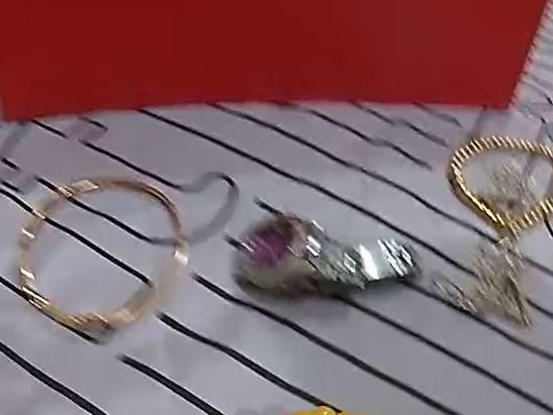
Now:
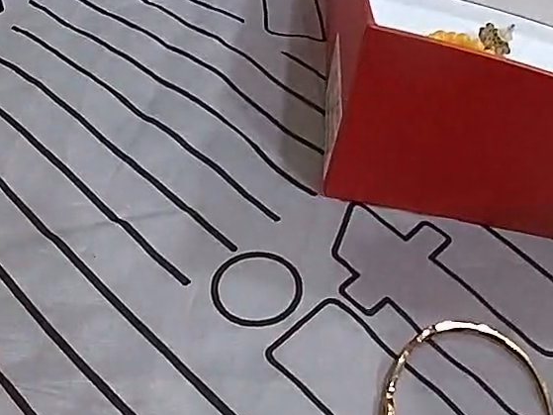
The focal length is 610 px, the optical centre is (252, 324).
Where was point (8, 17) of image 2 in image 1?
out of view
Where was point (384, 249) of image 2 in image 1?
[42, 145]
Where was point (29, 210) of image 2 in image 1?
out of view
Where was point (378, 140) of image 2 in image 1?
[16, 63]
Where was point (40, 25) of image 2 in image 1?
out of view
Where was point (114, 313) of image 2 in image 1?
out of view
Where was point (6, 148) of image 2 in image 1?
out of view
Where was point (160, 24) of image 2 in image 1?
out of view
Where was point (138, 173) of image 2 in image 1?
out of view
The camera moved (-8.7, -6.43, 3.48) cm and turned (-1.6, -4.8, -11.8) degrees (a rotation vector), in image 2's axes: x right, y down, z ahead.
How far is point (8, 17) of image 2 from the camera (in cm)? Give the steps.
Same point in image 1: out of view, so can't triangulate
Depth ≈ 23.7 cm
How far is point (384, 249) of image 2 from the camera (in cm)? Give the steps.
Same point in image 1: (42, 145)
Lens distortion: too large to triangulate
Depth ≈ 18.6 cm
